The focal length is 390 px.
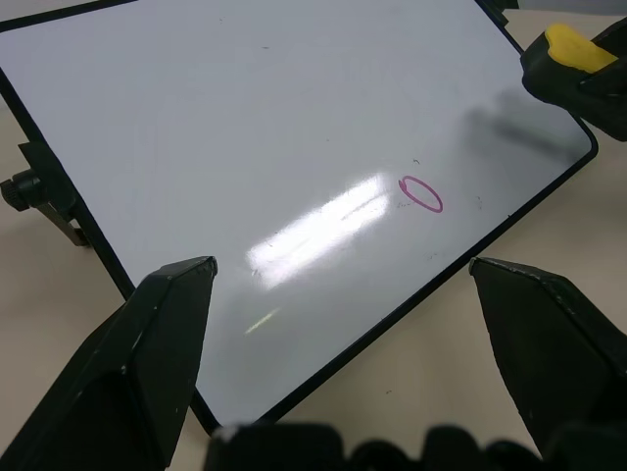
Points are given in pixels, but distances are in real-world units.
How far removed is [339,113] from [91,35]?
120 millimetres

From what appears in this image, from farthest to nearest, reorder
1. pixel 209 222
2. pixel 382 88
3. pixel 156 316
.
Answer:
1. pixel 382 88
2. pixel 209 222
3. pixel 156 316

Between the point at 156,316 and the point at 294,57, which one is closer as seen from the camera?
the point at 156,316

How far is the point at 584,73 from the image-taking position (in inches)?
7.04

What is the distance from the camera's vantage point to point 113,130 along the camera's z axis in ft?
0.526

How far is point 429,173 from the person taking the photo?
0.679ft

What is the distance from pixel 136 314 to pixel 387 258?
0.427ft

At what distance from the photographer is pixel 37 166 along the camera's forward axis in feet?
0.448

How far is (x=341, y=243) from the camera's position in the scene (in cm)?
17.5

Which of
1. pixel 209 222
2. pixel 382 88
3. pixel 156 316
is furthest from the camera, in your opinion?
pixel 382 88

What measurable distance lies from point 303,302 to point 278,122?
8.9cm

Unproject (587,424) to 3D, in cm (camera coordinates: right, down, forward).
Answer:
(4.4, 2.9, 6.2)

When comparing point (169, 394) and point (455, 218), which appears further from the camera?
point (455, 218)

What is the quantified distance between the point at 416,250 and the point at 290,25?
142 millimetres

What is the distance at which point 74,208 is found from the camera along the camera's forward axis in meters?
0.146

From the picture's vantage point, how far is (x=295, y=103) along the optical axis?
0.643 ft

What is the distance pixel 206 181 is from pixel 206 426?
0.095m

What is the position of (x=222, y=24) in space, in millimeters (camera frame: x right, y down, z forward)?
(-47, -112, 198)

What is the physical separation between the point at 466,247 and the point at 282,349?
108mm

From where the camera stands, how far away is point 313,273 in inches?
6.51

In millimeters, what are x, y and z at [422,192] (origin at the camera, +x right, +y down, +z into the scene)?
(55, -24, 199)

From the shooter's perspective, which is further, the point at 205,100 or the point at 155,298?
the point at 205,100

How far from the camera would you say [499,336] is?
9.1cm
